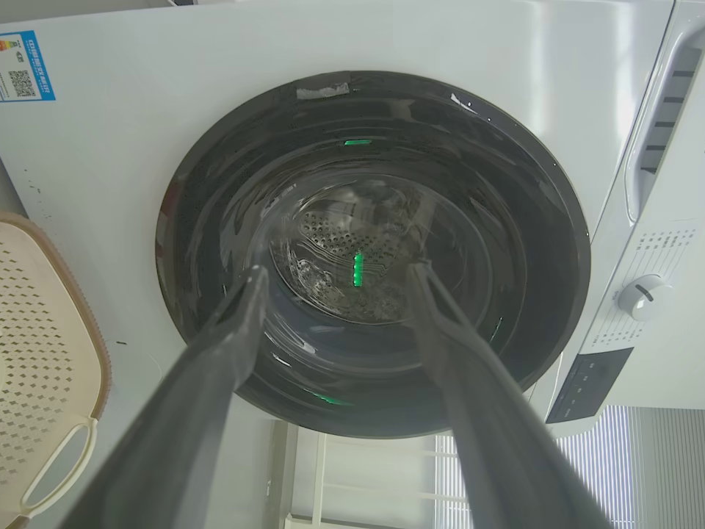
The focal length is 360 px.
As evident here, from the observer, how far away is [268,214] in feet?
1.424

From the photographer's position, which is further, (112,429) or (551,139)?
(112,429)

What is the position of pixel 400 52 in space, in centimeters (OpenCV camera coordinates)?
(4.4, -19.3, 32.1)

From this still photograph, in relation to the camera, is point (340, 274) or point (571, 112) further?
point (340, 274)

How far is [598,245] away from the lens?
1.353ft

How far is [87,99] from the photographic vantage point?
0.378m

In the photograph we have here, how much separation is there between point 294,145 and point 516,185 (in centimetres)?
22.4

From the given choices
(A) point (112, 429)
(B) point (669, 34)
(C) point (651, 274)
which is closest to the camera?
(B) point (669, 34)

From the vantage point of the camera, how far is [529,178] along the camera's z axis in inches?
13.70

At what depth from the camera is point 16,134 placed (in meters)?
0.413

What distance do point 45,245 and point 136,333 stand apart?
233 mm

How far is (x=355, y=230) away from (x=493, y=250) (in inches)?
6.67

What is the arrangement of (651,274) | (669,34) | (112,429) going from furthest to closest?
(112,429) → (651,274) → (669,34)

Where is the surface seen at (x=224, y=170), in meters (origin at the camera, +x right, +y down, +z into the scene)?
(-0.135, -0.099, 0.375)

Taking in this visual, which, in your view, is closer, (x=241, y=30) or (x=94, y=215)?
(x=241, y=30)

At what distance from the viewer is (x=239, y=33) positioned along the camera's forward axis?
12.92 inches

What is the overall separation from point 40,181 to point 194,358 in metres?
0.538

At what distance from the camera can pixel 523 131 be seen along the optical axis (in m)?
0.326

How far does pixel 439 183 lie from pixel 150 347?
522mm

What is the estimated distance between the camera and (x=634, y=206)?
0.384 m

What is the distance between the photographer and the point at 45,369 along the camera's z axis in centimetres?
47.3

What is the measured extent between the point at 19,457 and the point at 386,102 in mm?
572

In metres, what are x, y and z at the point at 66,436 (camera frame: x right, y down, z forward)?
(-0.359, 0.216, 0.438)
